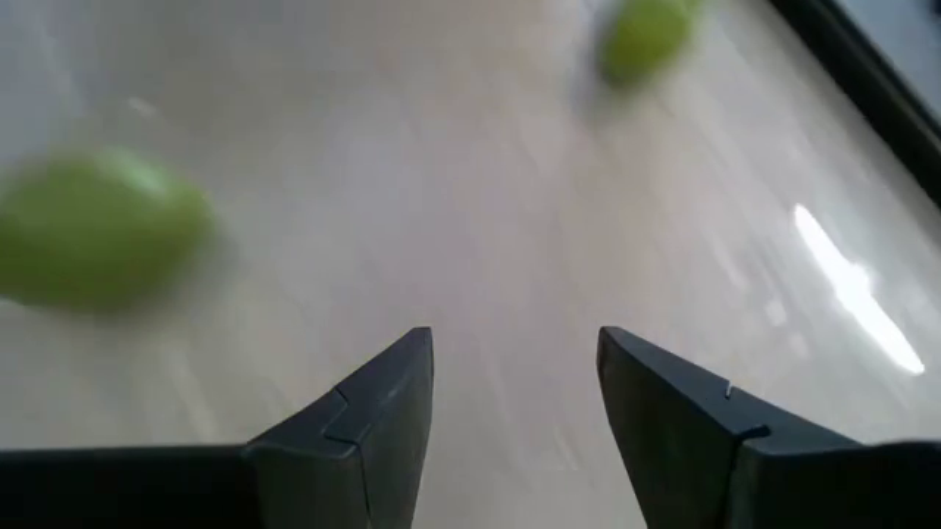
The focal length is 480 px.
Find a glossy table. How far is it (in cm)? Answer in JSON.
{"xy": [844, 279], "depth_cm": 22.9}
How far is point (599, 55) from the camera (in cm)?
22.7
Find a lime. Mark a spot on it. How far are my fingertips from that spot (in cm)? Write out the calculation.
Where the fingertips would meet: at (524, 346), depth ~ 10.9 cm
Lime: at (96, 228), depth ~ 12.9 cm
Ahead = object depth - fingertip depth = 12.9 - 10.9 = 2.0 cm
Right of the fingertips ~ -11.5 cm
Down from the fingertips ~ -2.9 cm
Total distance = sqrt(ahead**2 + right**2 + down**2) = sqrt(2.0**2 + (-11.5)**2 + (-2.9)**2) = 12.0 cm
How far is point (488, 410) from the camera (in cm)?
17.1
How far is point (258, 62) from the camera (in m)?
0.20
